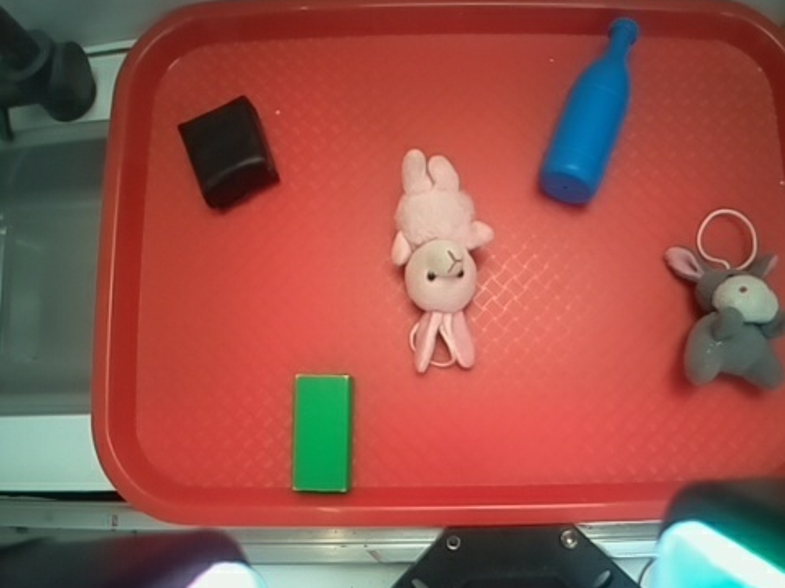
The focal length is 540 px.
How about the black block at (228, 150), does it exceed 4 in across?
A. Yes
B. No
B
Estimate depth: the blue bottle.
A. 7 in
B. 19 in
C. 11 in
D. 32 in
C
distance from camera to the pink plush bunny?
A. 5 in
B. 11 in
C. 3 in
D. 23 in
B
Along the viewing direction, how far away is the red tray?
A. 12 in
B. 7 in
A
